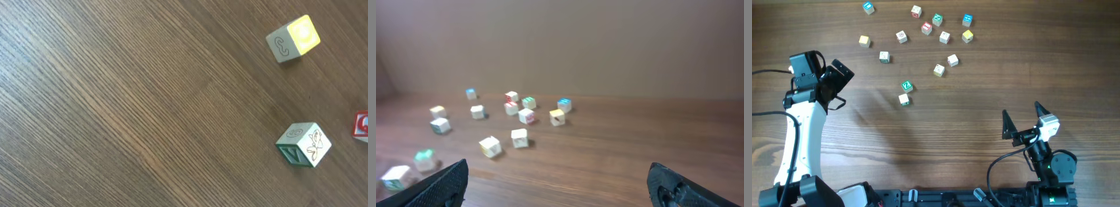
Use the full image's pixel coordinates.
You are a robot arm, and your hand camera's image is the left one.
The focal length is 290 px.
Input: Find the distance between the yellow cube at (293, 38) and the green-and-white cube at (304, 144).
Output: 97 mm
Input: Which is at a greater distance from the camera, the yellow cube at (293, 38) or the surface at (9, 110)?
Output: The yellow cube at (293, 38)
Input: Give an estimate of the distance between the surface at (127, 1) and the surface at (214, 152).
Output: 153 mm
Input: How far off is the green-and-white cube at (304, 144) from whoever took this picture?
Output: 266 mm
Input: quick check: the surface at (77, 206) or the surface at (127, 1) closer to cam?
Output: The surface at (77, 206)
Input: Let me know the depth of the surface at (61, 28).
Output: 224 mm
